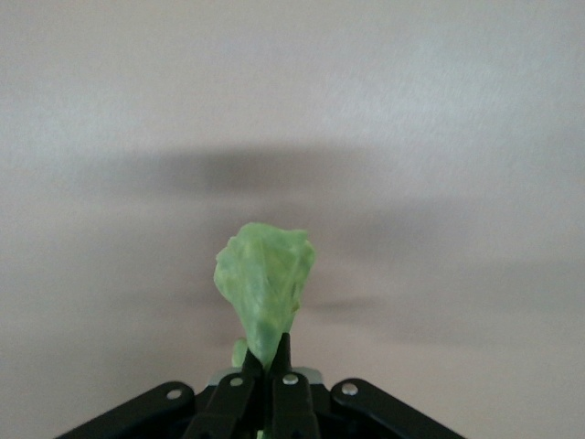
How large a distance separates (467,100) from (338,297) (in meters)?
0.155

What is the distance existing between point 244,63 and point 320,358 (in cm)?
21.7

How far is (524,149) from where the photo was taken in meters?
0.220

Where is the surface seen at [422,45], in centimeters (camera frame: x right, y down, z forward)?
(7.8, -10.7, 21.4)

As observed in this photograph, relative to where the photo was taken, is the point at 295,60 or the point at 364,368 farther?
the point at 364,368

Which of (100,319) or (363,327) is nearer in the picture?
(363,327)

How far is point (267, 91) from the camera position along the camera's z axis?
0.755ft

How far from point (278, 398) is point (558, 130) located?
0.747 ft

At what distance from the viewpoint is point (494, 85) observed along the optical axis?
214 millimetres

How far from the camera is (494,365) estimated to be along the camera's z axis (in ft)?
0.831

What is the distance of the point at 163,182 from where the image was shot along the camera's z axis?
25.2 centimetres

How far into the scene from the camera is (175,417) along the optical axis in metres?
0.104

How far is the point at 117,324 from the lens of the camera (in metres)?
0.282

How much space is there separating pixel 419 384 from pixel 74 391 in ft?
0.939

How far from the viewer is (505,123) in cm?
21.8

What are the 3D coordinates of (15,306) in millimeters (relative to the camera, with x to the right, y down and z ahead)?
(-231, 71, 289)
